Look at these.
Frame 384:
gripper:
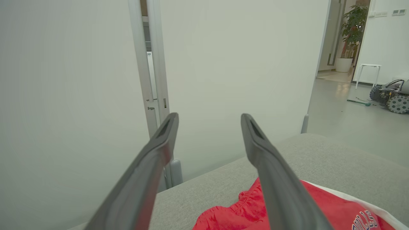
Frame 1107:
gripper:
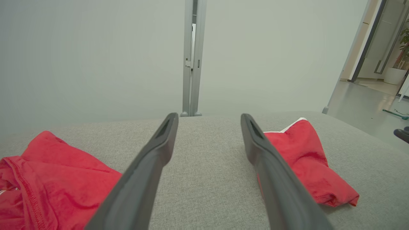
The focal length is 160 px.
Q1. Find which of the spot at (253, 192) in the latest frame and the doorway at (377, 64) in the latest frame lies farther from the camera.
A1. doorway at (377, 64) in the latest frame

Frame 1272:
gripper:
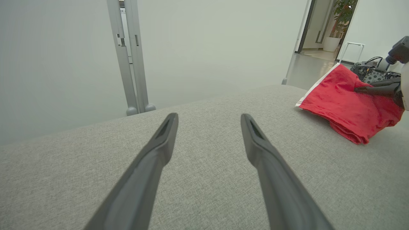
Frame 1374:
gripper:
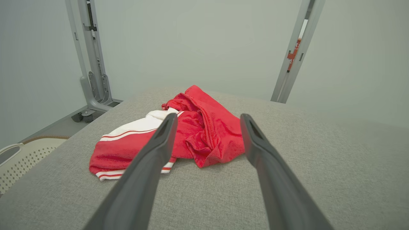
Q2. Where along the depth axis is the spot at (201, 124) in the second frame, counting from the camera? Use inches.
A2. 17.3

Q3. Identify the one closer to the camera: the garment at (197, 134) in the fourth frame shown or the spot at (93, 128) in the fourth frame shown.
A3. garment at (197, 134) in the fourth frame shown

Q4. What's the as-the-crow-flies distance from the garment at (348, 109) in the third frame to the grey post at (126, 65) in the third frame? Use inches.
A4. 24.9

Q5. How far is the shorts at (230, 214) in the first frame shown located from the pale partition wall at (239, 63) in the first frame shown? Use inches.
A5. 21.8

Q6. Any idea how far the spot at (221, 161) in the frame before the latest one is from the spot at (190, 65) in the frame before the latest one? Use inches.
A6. 20.7

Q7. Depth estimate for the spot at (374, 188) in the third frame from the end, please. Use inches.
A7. 11.0

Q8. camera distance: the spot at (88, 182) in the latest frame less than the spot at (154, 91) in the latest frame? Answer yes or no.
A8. Yes

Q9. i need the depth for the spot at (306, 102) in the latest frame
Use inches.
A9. 30.6

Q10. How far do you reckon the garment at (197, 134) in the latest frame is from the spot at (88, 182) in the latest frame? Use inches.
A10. 6.8

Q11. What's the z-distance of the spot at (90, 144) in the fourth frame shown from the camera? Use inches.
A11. 11.0

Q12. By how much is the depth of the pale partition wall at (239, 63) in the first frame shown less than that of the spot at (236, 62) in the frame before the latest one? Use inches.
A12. 5.6

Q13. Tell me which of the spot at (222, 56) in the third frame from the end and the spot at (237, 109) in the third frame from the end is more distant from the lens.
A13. spot at (237, 109) in the third frame from the end

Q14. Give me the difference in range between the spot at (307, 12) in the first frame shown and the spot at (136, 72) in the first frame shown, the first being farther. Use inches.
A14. 11.5

